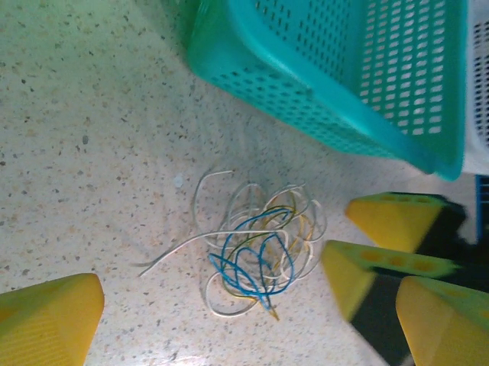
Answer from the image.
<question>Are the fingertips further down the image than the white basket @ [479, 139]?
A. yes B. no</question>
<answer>A.</answer>
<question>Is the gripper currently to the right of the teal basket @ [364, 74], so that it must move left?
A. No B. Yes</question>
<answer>A.</answer>
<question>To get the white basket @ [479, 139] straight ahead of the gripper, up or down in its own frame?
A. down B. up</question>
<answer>A.</answer>
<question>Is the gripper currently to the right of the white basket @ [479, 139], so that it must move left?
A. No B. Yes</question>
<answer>A.</answer>
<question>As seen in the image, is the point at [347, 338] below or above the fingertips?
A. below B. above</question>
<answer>A.</answer>
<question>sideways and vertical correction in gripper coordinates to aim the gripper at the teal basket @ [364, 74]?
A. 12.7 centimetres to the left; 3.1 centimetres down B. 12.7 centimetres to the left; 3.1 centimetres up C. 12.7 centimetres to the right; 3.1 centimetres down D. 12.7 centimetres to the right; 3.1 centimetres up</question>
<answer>D.</answer>
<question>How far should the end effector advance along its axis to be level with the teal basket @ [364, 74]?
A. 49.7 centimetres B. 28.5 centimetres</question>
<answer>B.</answer>
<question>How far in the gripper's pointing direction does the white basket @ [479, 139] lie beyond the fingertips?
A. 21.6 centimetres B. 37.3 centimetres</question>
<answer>A.</answer>
